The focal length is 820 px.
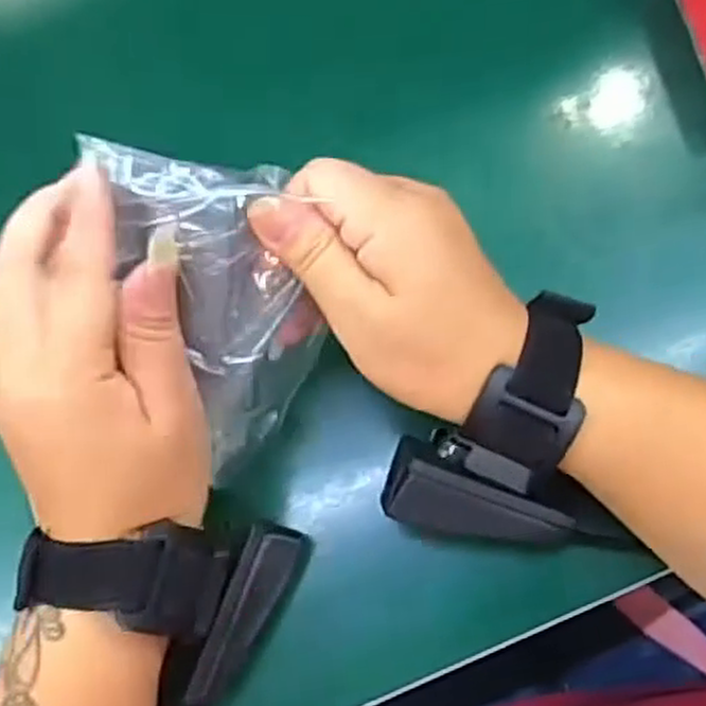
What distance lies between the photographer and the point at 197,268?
27.7 cm

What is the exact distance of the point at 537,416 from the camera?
10.36 inches

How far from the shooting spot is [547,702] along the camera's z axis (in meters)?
0.443

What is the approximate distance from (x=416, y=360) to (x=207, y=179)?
0.089m

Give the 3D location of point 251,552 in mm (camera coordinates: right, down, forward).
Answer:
(-35, 75, 316)

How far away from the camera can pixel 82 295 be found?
25.9 cm

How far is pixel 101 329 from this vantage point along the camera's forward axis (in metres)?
0.261

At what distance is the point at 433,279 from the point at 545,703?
11.73 inches

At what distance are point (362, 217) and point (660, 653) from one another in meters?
0.354

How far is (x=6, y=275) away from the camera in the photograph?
0.271 meters

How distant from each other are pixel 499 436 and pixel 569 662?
29.4 centimetres

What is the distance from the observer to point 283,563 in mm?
323

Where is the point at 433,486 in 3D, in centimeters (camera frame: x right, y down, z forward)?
(3.1, 4.8, 29.5)

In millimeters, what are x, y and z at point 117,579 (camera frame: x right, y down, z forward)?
(-71, 70, 267)

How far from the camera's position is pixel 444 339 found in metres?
0.260

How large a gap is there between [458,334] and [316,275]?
50mm

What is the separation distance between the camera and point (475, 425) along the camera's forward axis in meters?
0.272
